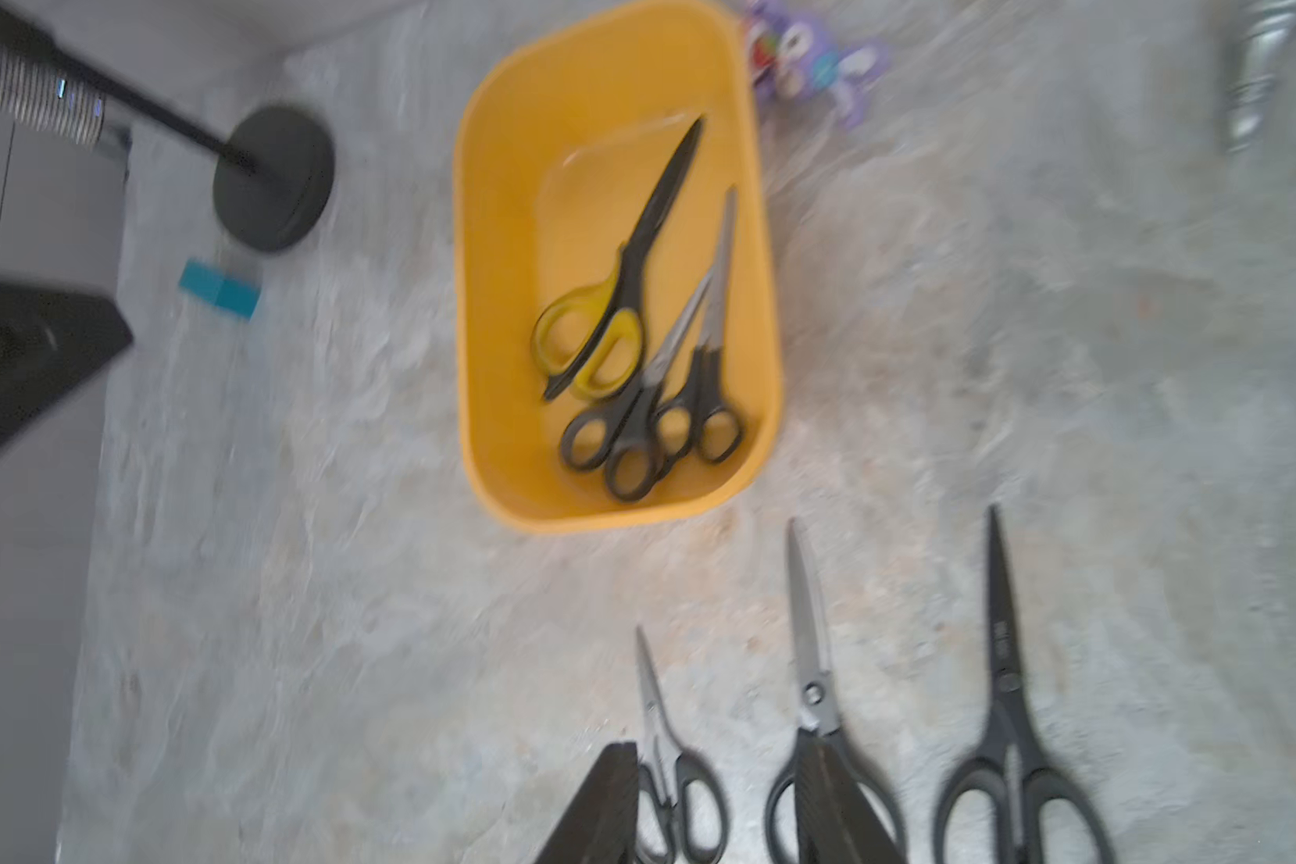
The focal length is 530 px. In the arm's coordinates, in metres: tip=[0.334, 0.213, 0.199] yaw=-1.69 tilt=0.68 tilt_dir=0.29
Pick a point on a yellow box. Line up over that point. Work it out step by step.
Yellow box: pixel (579, 116)
Going straight down, the gripper lands at: (829, 625)
Error right in the picture ≈ -0.147 m
Error up in the picture ≈ 0.290 m
Picture right, in the arm's axes = (cos(yaw), sin(yaw)) = (cos(-1.69), sin(-1.69)) = (-0.119, -0.993)
Picture up, in the arm's axes = (-sin(yaw), cos(yaw)) = (0.993, -0.119)
Move = error right * picture right + error up * picture up = -0.147 * (-0.119, -0.993) + 0.290 * (0.993, -0.119) = (0.305, 0.111) m
Target = tip + move = (0.334, 0.213) + (0.305, 0.111) = (0.639, 0.324) m
Distance to move = sqrt(0.305^2 + 0.111^2) = 0.325 m
Lined up before moving (within 0.02 m)? 0.325 >= 0.02, so no
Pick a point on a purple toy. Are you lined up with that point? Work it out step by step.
Purple toy: pixel (797, 61)
Going straight down, the gripper lands at: (829, 625)
Error right in the picture ≈ -0.006 m
Error up in the picture ≈ 0.279 m
Picture right, in the arm's axes = (cos(yaw), sin(yaw)) = (cos(-1.69), sin(-1.69)) = (-0.119, -0.993)
Picture up, in the arm's axes = (-sin(yaw), cos(yaw)) = (0.993, -0.119)
Move = error right * picture right + error up * picture up = -0.006 * (-0.119, -0.993) + 0.279 * (0.993, -0.119) = (0.278, -0.027) m
Target = tip + move = (0.334, 0.213) + (0.278, -0.027) = (0.612, 0.186) m
Distance to move = sqrt(0.278^2 + (-0.027)^2) = 0.279 m
Lined up (within 0.02 m)? 0.279 >= 0.02, so no
